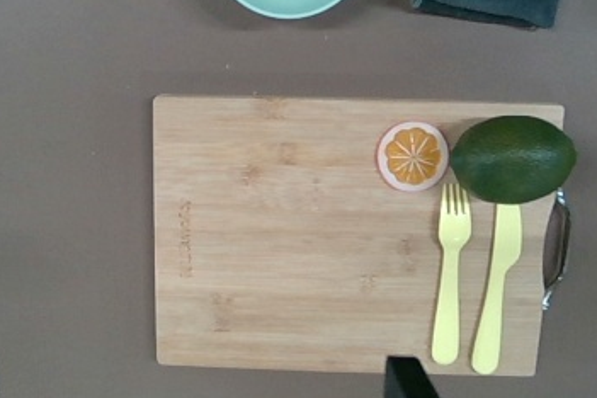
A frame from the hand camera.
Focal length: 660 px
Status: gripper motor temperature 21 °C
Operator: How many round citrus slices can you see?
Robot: One
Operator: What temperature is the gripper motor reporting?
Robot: 21 °C
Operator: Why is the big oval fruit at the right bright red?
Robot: It isn't red; the big oval fruit is dark green.
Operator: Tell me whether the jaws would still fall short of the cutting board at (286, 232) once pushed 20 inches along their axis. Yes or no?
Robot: no
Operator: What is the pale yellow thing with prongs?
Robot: A fork
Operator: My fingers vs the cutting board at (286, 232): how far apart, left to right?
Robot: 2.1 inches to the right
